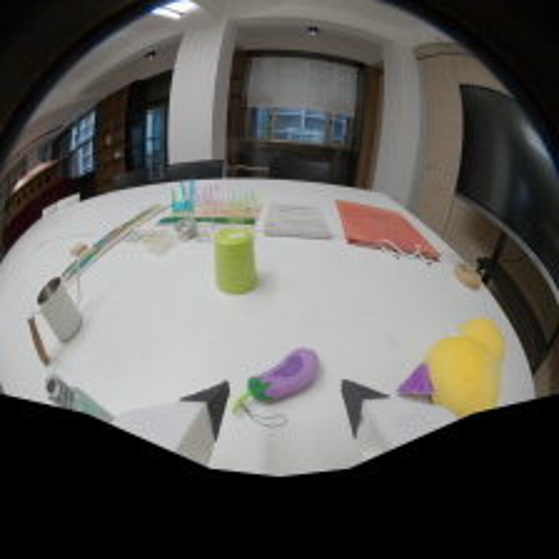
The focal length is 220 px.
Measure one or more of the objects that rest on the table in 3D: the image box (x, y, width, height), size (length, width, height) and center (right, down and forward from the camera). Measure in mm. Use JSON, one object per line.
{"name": "purple eggplant toy", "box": [232, 347, 87, 67], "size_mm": [102, 37, 33], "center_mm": [-4, 113, 209]}

